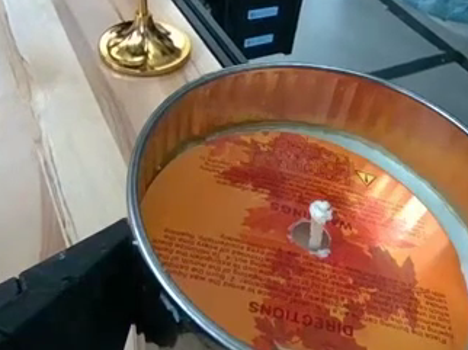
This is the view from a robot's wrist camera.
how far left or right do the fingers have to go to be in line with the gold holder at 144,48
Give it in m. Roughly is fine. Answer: 0.10m to the left or so.
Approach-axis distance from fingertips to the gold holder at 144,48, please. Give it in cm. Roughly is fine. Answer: Close to 25cm.
